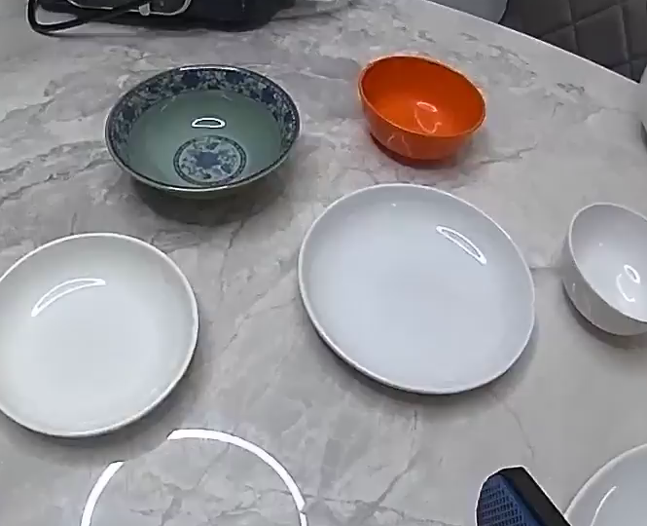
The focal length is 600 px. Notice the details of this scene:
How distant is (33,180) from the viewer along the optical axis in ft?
1.527

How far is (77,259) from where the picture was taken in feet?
1.330

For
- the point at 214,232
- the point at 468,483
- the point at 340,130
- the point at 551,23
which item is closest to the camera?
the point at 468,483

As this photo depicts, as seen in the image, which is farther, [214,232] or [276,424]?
[214,232]

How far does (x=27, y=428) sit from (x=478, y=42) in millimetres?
605

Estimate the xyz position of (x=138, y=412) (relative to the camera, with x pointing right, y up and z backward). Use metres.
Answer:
(-0.110, -0.089, -0.343)

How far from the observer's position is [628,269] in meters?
0.459

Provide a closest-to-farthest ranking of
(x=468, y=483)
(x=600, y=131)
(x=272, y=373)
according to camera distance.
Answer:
1. (x=468, y=483)
2. (x=272, y=373)
3. (x=600, y=131)

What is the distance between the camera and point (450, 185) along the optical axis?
0.509 metres

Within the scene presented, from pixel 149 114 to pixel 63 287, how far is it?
0.165 meters

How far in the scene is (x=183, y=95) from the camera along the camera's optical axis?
49.3 cm

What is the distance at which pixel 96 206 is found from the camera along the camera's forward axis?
1.491 feet

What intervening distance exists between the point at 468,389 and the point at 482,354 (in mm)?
43

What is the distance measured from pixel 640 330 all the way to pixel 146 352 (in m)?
0.351

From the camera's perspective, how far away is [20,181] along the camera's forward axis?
0.464 m

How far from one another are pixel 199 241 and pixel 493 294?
0.225m

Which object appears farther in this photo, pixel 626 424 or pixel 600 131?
pixel 600 131

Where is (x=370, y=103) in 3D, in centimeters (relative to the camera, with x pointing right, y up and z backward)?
(4.0, 12.8, -47.9)

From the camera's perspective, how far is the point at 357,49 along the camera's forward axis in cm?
61.6

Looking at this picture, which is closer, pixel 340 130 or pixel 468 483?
pixel 468 483

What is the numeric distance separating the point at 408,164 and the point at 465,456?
0.840ft

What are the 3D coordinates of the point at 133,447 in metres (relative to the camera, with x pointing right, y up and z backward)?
(-0.115, -0.113, -0.347)

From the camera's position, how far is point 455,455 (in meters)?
0.368
